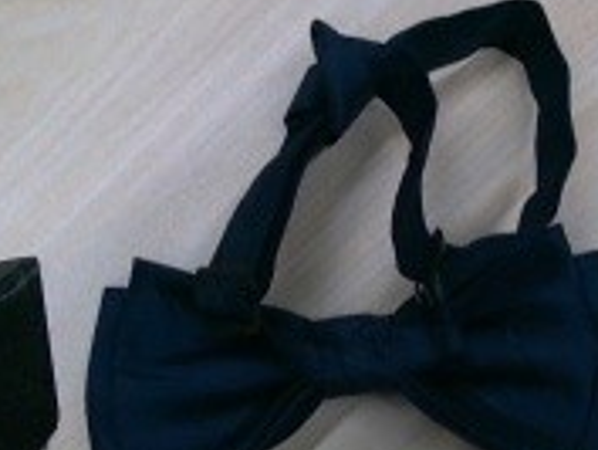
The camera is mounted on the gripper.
(1) Distance of the surface at (96, 116) from the lens?
Solution: ~0.187 m
(2) depth from camera for the surface at (194, 448)
Solution: ~0.151 m
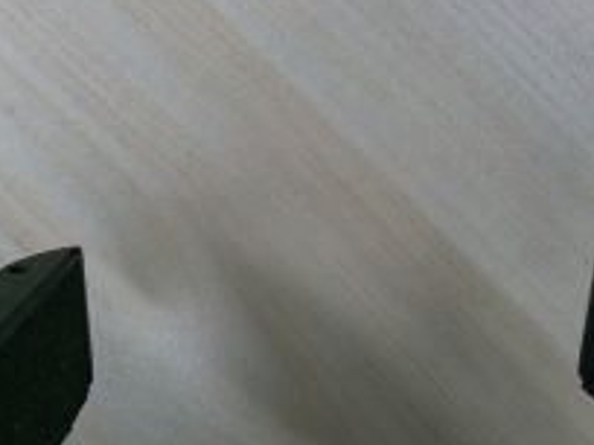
(3) Distance of the surface at (234, 295) from the lens?
Solution: ~0.128 m
(4) depth from camera for the surface at (56, 321)
Solution: ~0.083 m
